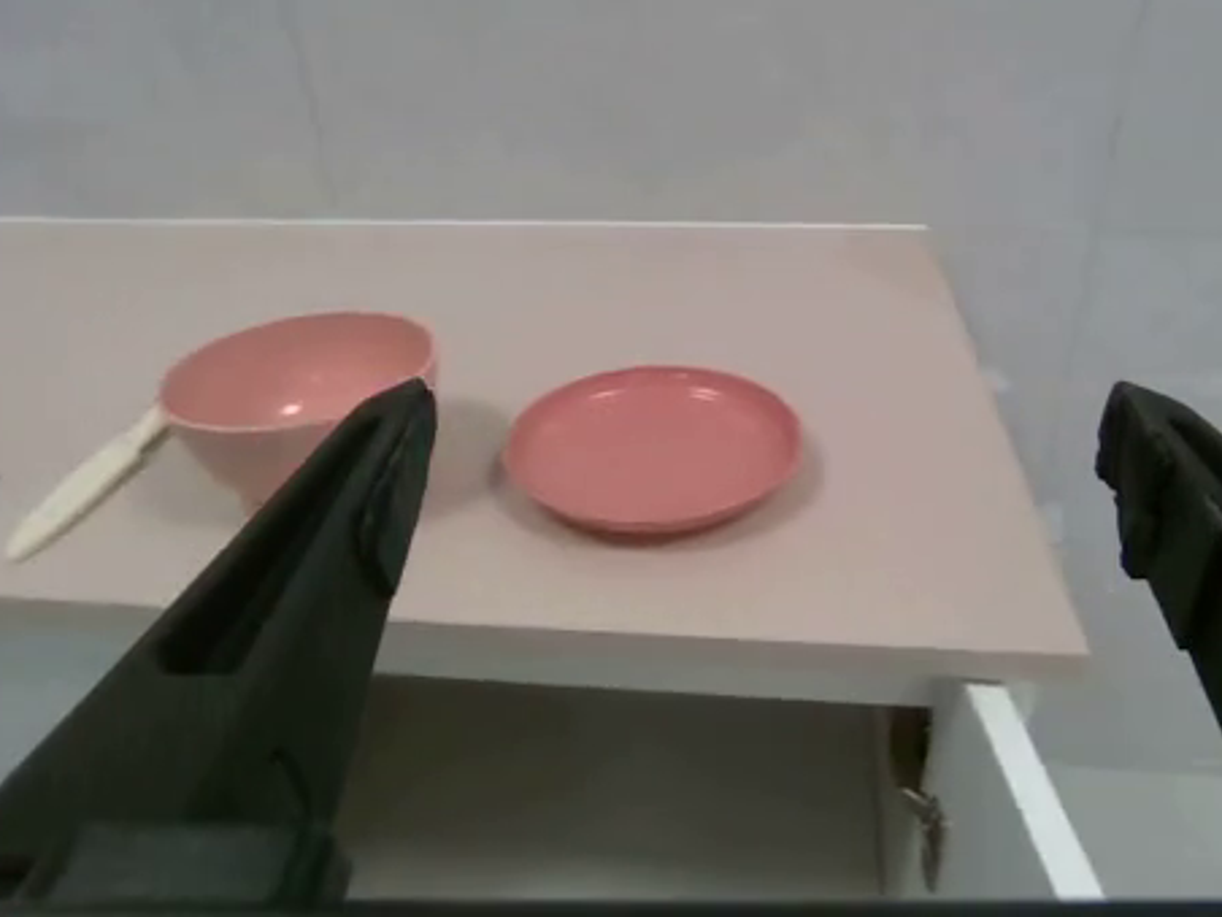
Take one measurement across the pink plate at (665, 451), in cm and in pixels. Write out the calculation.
Physical span ≈ 16.4 cm
Endpoints: (506, 451), (798, 451)
Span in pixels = 798 − 506 = 292 px
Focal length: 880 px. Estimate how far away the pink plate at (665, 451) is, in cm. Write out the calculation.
Distance = focal length × physical span ÷ span in pixels = 880 × 16.4 ÷ 292 = 49.4 cm
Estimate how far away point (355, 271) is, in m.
0.797
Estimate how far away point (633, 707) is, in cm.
78.3
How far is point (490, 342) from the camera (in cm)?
65.5
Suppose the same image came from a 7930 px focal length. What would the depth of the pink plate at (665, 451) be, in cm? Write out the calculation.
Distance = focal length × physical span ÷ span in pixels = 7930 × 16.4 ÷ 292 = 445.4 cm
